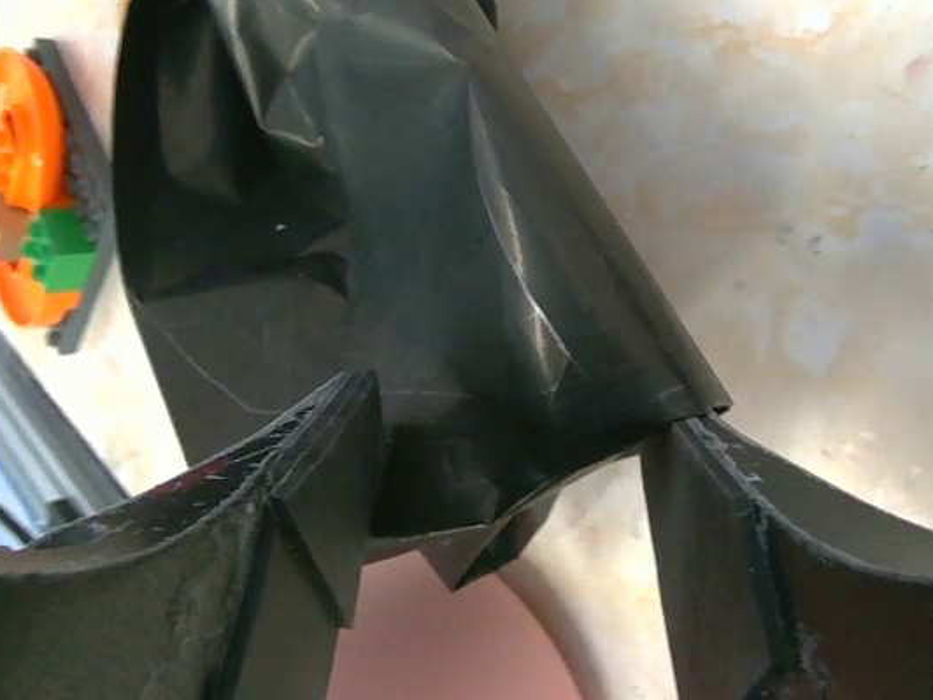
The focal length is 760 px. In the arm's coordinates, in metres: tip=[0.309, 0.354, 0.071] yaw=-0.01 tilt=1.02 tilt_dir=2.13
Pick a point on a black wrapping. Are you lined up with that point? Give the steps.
Black wrapping: at (365, 218)
Where the gripper would land if lowered straight down: (502, 388)
Error right in the picture ≈ -0.030 m
Error up in the picture ≈ 0.033 m
Picture right, in the arm's axes = (cos(yaw), sin(yaw)) = (cos(-0.01), sin(-0.01)) = (1.000, -0.010)
Picture up, in the arm's axes = (-sin(yaw), cos(yaw)) = (0.010, 1.000)
Move = error right × picture right + error up × picture up = -0.030 × (1.000, -0.010) + 0.033 × (0.010, 1.000) = (-0.030, 0.033) m
Target = tip + move = (0.309, 0.354) + (-0.030, 0.033) = (0.279, 0.387) m
Length of the move = √((-0.030)² + 0.033²) = 0.045 m
Lined up (within 0.02 m)? 0.045 ≥ 0.02, so no
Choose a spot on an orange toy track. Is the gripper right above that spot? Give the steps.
Orange toy track: at (18, 142)
Where the gripper would land if lowered straight down: (502, 388)
Error right in the picture ≈ -0.361 m
Error up in the picture ≈ 0.075 m
Picture right, in the arm's axes = (cos(yaw), sin(yaw)) = (cos(-0.01), sin(-0.01)) = (1.000, -0.010)
Picture up, in the arm's axes = (-sin(yaw), cos(yaw)) = (0.010, 1.000)
Move = error right × picture right + error up × picture up = -0.361 × (1.000, -0.010) + 0.075 × (0.010, 1.000) = (-0.360, 0.079) m
Target = tip + move = (0.309, 0.354) + (-0.360, 0.079) = (-0.051, 0.433) m
Length of the move = √((-0.360)² + 0.079²) = 0.369 m
Lined up (within 0.02 m)? 0.369 ≥ 0.02, so no
